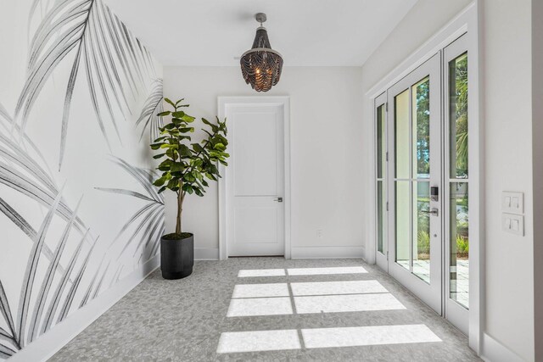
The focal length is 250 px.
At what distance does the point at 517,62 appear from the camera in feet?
4.36

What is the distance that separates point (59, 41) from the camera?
1750 millimetres

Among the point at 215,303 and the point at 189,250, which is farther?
the point at 189,250

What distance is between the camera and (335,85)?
11.4ft

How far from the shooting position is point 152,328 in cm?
191

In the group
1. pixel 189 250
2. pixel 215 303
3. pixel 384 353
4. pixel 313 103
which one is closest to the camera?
pixel 384 353

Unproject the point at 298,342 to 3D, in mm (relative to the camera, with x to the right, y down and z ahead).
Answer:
(187, 1135, 1729)

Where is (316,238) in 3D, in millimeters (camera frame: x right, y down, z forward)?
(644, 819, 3504)

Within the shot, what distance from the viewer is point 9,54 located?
4.63 feet

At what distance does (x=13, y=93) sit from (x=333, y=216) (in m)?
3.32

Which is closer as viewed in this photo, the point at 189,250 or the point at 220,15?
the point at 220,15

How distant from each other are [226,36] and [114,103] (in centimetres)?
137

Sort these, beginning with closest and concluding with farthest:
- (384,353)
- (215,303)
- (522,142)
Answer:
(522,142), (384,353), (215,303)

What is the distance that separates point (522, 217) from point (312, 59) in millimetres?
2788

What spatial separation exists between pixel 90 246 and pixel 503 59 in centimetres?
313

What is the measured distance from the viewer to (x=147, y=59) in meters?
3.01

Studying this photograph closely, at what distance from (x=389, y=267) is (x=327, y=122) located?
202 centimetres

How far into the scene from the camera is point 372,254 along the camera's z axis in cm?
325

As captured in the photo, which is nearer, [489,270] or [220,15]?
[489,270]

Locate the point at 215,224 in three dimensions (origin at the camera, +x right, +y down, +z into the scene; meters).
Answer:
(-0.78, 0.61, 3.48)

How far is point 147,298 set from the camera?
239 centimetres

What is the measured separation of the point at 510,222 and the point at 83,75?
311 cm

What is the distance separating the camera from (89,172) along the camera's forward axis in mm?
2039
